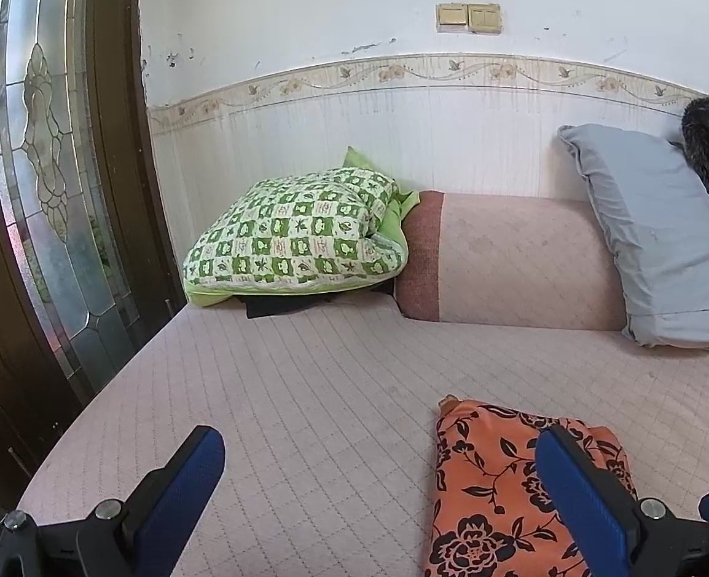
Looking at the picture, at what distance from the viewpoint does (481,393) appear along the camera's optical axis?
0.564 metres

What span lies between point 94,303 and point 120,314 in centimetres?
11.0

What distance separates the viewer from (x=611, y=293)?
0.674 m

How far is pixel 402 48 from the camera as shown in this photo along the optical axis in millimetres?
884

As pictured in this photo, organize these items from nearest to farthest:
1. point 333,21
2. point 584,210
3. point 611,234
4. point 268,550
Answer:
point 268,550
point 611,234
point 584,210
point 333,21

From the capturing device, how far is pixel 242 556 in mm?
327

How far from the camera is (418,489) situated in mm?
410

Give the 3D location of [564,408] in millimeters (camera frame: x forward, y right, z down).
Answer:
(503, 329, 183)

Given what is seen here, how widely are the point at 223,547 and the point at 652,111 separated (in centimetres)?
133.0

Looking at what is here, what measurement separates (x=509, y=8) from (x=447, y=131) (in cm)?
42.3

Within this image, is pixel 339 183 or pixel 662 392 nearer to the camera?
pixel 662 392

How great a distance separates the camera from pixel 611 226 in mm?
654

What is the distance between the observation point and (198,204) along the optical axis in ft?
4.133

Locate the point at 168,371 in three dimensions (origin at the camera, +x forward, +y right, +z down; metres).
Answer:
(0.673, -0.373, 0.157)

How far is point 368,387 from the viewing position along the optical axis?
23.70 inches

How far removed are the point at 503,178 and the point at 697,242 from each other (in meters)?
0.548

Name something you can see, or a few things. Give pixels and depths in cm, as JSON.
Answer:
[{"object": "pink quilted bed", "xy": [317, 391], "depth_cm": 59.9}, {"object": "green checked pillow", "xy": [299, 231], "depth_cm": 72.2}, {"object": "pink bolster", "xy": [514, 262], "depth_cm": 74.2}, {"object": "grey-blue pillow", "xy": [661, 231], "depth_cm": 57.5}]

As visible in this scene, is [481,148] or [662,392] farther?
[481,148]
